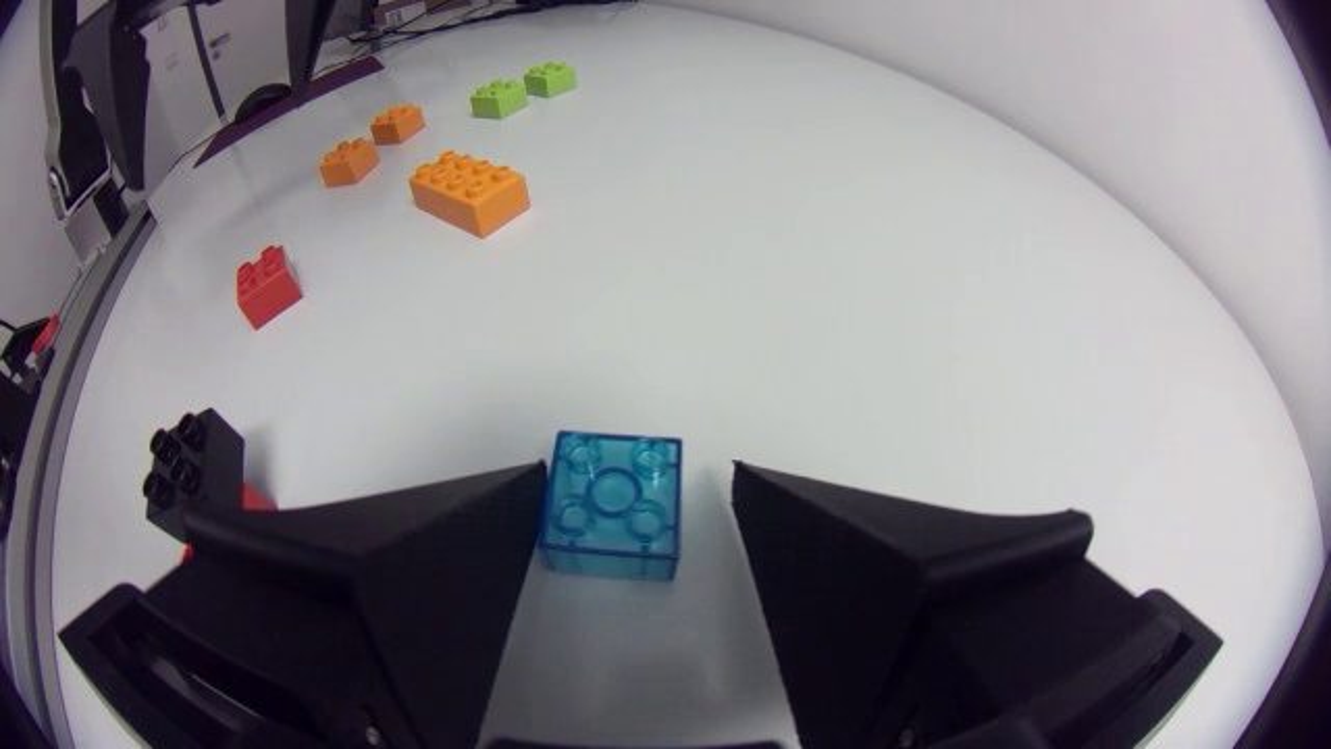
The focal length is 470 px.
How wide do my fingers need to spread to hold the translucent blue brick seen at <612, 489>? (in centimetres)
3.1 centimetres

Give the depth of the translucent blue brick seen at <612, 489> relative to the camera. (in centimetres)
10.7 centimetres

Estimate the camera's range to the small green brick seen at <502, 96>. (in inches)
11.9 inches

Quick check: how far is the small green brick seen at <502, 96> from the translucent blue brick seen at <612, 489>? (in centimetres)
31.1 centimetres

